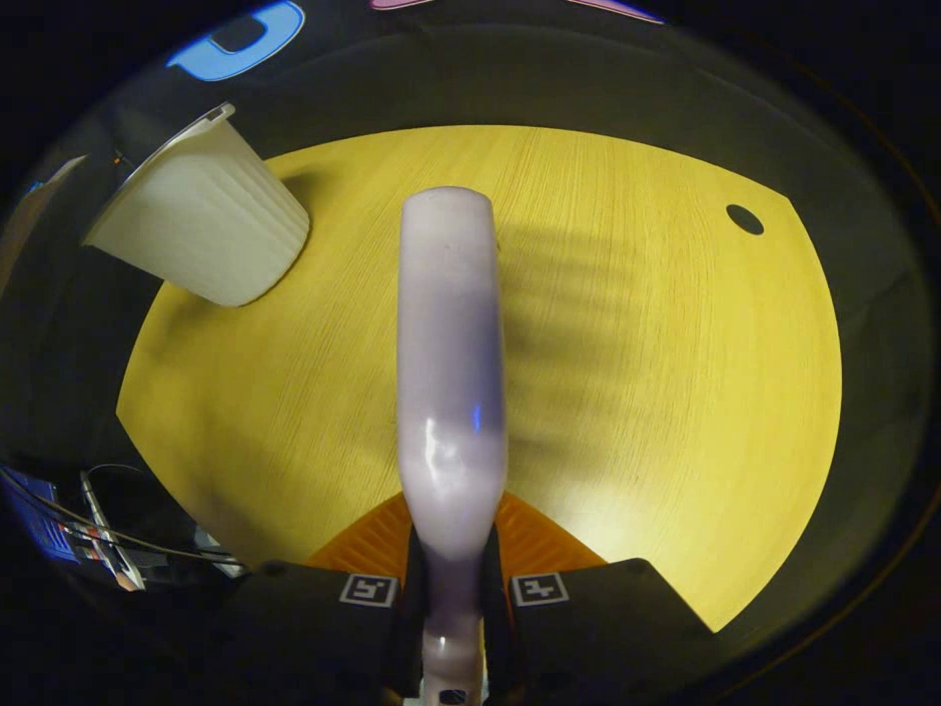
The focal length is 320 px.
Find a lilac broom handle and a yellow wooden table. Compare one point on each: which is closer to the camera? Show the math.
Lilac broom handle: at (449, 371), depth: about 9.4 cm
Yellow wooden table: at (655, 402), depth: about 14.0 cm
Comparison: 9.4 < 14.0
Answer: lilac broom handle
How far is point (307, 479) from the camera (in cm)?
17.6
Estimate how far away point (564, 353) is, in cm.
15.9
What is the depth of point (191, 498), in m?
0.199
